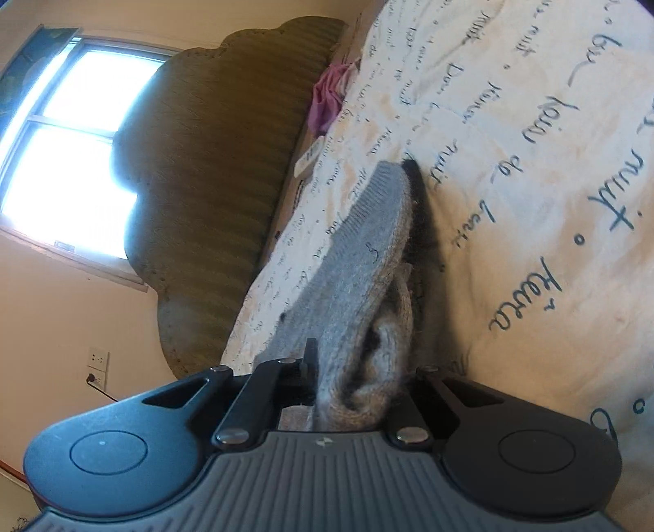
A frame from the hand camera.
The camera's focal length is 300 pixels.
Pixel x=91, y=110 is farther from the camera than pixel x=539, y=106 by 85.5 centimetres.
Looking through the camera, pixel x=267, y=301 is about 58.0 centimetres away.
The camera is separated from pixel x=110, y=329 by 94.2 centimetres.
